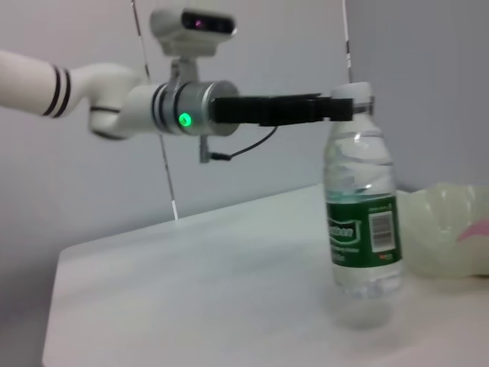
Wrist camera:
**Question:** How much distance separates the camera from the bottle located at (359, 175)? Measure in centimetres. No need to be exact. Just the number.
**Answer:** 37

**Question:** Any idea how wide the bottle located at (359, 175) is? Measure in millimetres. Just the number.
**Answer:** 56

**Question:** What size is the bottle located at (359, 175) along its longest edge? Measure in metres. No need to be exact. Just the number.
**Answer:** 0.18

